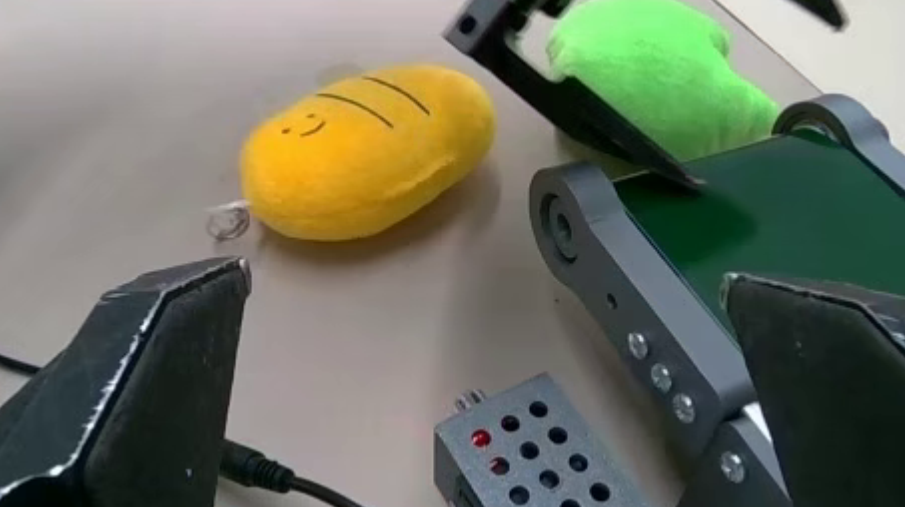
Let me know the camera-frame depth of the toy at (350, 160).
In camera coordinates, the toy at (350, 160) has a depth of 0.289 metres.

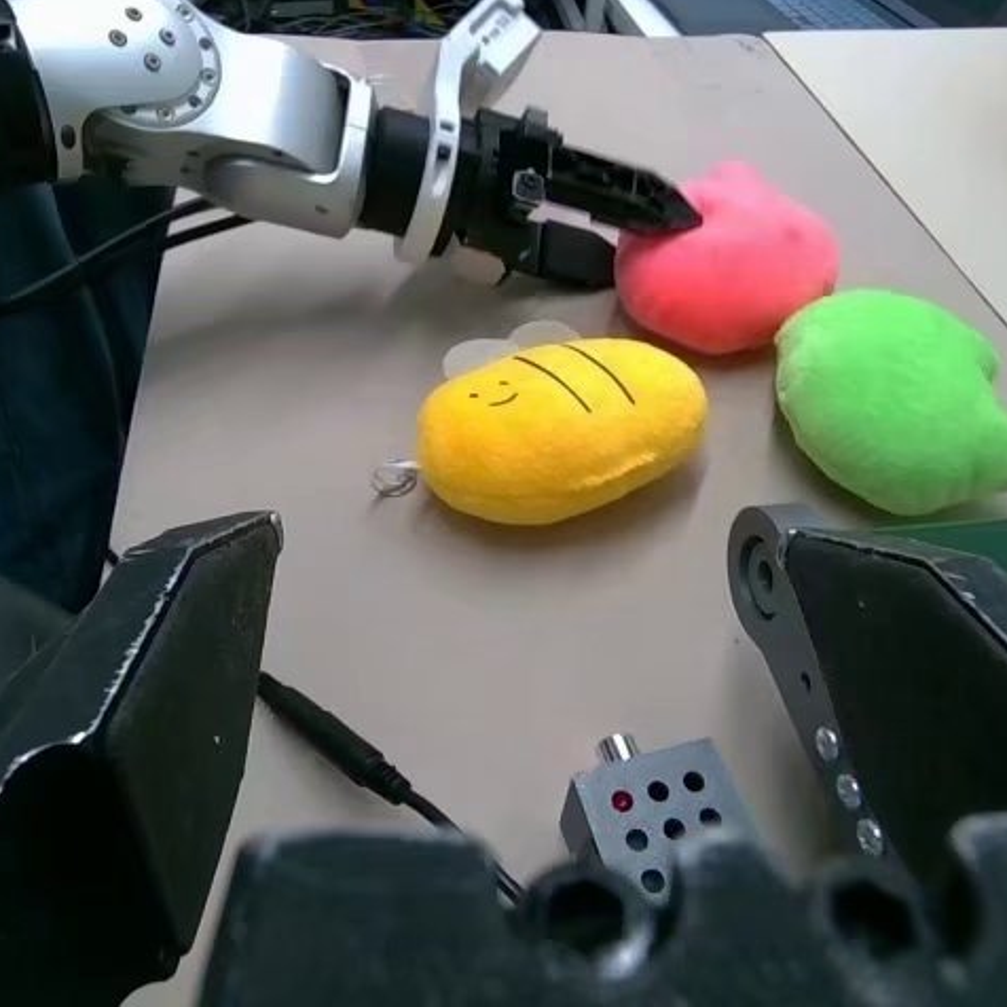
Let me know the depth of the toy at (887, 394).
In camera coordinates, the toy at (887, 394) has a depth of 0.291 metres.

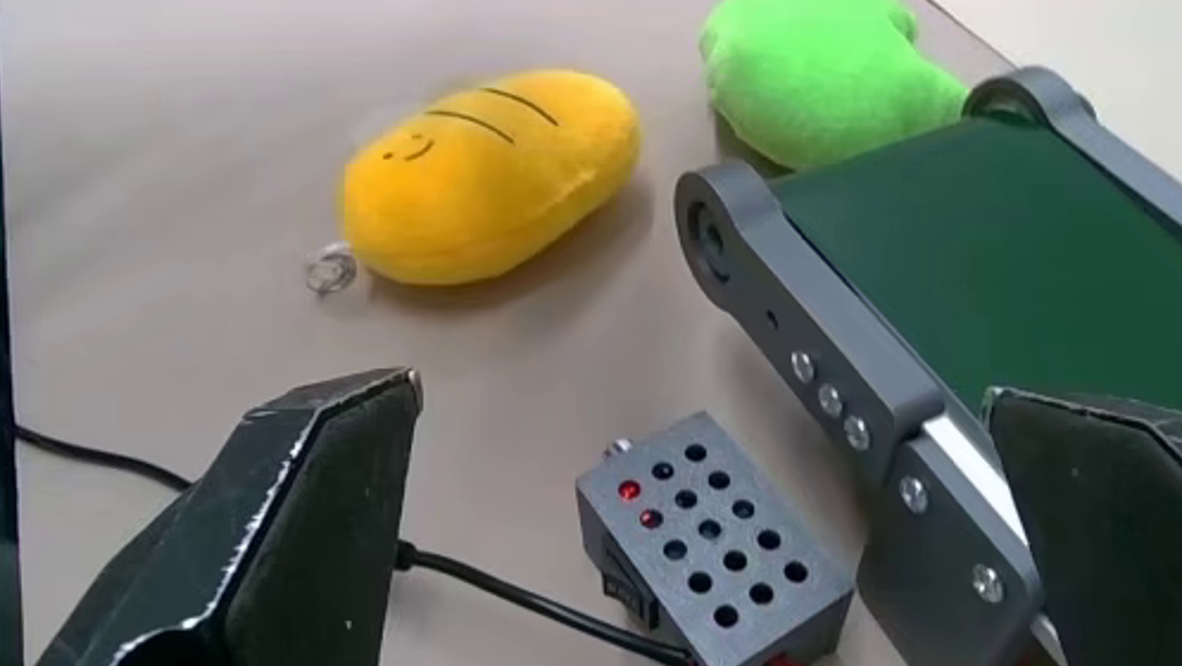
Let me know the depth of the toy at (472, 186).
In camera coordinates, the toy at (472, 186) has a depth of 0.292 metres.

